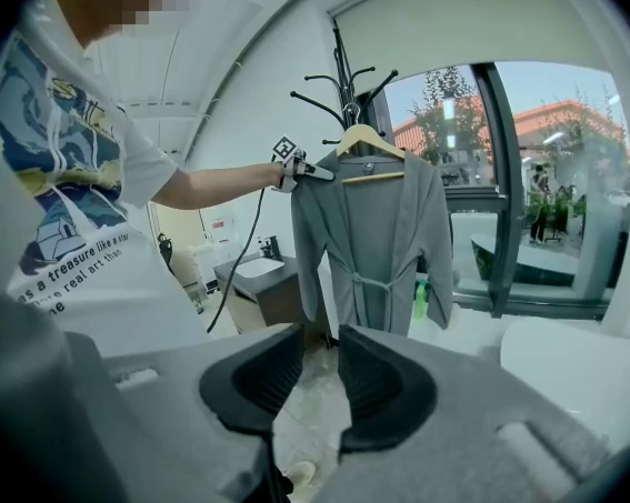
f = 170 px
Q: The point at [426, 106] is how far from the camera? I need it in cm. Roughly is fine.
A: About 61 cm
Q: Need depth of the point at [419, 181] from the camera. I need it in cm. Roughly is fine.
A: About 40 cm
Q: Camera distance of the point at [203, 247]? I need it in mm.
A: About 2188 mm
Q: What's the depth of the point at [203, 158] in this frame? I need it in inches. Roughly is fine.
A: About 82 in
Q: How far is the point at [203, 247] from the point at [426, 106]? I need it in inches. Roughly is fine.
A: About 110 in
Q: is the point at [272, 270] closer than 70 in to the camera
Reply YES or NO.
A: YES
